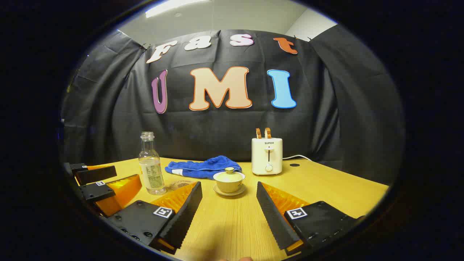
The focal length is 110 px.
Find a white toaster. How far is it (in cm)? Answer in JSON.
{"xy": [266, 147], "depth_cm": 43.9}
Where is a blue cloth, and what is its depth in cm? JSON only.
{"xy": [194, 169], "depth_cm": 45.7}
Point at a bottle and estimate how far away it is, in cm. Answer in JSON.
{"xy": [149, 157], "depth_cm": 24.4}
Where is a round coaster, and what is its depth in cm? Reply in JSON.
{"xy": [242, 189], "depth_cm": 30.5}
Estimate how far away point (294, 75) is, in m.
0.628
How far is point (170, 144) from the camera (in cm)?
71.2
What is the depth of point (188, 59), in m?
0.649
